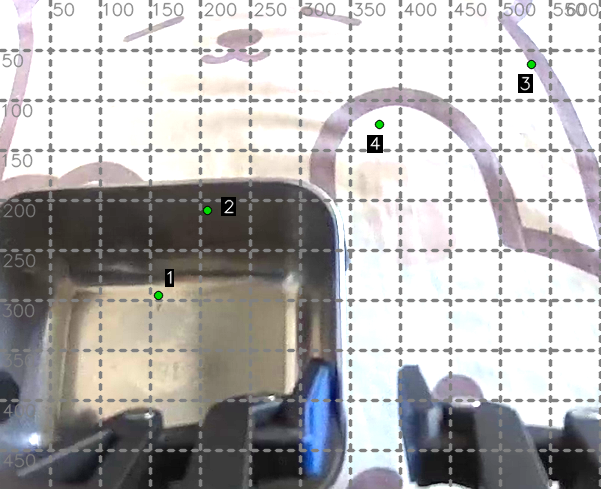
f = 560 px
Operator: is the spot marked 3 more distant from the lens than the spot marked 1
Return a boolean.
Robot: True
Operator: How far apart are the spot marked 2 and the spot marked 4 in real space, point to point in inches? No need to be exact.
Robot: I get 4 inches.
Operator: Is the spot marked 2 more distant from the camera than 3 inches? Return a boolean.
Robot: True
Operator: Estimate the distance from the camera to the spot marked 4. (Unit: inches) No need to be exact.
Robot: Around 10 inches.
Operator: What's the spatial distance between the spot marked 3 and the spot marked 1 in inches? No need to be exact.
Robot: Roughly 9 inches.
